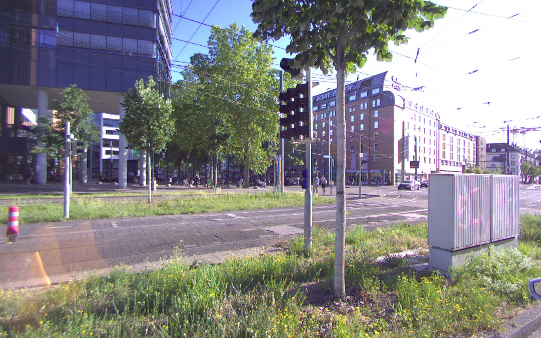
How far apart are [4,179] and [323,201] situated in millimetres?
32840

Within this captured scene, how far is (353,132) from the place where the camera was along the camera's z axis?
78.3 m

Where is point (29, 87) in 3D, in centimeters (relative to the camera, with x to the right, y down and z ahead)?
(-2490, -826, 2845)

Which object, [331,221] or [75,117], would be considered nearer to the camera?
[331,221]

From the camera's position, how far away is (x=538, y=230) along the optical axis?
7.41m

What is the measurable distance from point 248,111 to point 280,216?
71.5ft

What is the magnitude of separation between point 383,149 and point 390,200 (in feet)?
185

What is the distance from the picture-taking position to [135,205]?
41.1 ft

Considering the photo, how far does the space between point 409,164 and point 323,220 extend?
67134 mm

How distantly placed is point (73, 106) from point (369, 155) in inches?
2641

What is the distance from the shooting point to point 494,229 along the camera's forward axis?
474 cm

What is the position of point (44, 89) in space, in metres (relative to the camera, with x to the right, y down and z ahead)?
(-23.14, -7.94, 28.17)

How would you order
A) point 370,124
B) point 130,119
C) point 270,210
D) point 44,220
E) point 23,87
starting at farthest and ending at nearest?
point 370,124
point 23,87
point 130,119
point 270,210
point 44,220

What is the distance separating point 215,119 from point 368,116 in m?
57.0

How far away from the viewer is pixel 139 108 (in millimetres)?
13833

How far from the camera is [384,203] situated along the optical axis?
16.5m

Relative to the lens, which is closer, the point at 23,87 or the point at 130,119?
the point at 130,119

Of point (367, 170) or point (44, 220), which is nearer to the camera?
point (44, 220)

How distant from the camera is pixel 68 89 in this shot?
21.1 metres

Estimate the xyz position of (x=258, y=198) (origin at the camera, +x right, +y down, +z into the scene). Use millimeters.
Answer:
(-930, 1712, 18115)

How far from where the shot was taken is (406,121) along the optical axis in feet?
243

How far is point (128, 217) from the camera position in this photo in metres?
10.4

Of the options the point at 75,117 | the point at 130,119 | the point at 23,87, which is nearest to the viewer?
the point at 130,119
